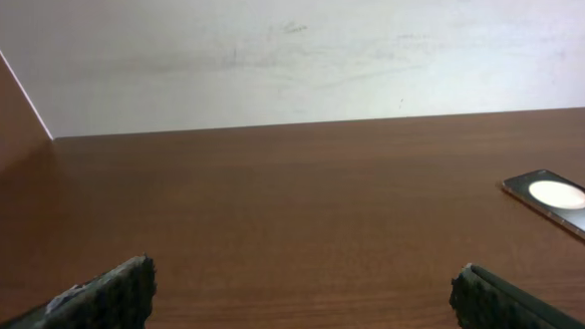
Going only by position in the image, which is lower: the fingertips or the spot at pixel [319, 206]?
In the image, the fingertips appear lower than the spot at pixel [319, 206].
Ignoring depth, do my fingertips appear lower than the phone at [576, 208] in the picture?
Yes.
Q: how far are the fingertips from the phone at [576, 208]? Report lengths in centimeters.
37.8 cm in a straight line.
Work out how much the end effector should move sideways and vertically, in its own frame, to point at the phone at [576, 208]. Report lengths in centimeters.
Move 28.3 cm to the right and 12.0 cm down.
